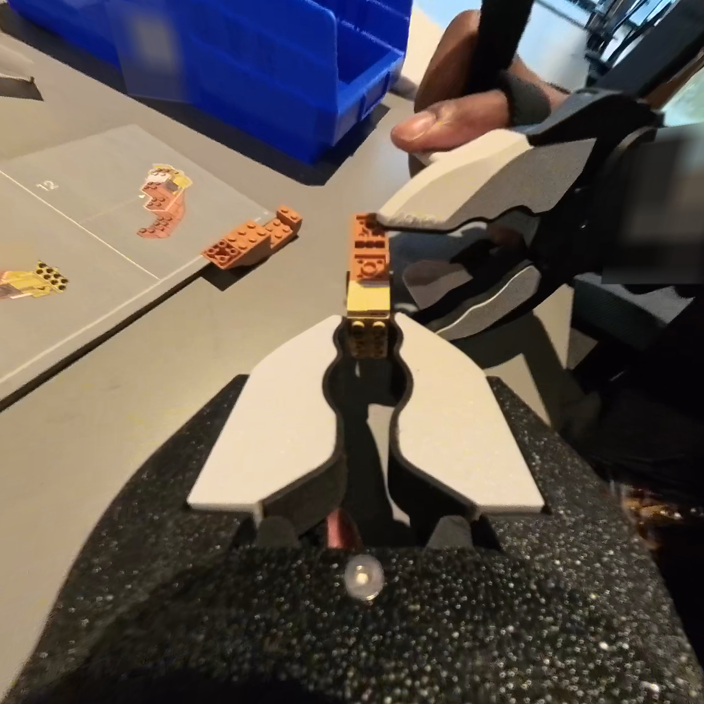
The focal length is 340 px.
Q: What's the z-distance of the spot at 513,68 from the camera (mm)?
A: Depth: 138mm.
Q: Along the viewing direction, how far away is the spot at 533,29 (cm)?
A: I'd say 122.8cm.
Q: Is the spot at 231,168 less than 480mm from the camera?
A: Yes
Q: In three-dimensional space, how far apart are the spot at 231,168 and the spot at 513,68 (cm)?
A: 20.4cm
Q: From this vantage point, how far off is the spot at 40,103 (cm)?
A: Around 24.2cm.
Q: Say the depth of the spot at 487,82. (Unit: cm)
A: Close to 13.8cm.
